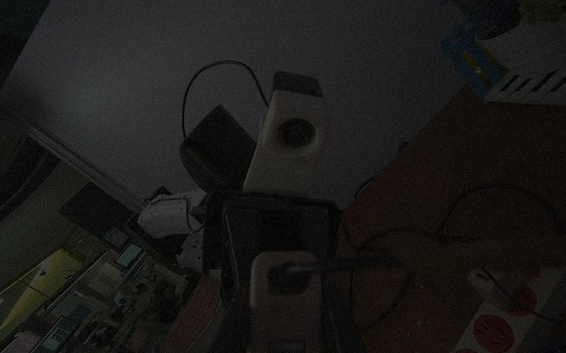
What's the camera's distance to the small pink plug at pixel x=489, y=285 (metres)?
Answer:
0.262 metres
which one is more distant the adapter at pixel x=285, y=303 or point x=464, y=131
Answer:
point x=464, y=131
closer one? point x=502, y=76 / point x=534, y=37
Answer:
point x=534, y=37
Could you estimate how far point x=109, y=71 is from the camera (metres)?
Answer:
0.602 metres
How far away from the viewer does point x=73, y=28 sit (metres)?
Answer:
0.567 metres
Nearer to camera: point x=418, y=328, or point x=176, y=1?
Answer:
point x=418, y=328
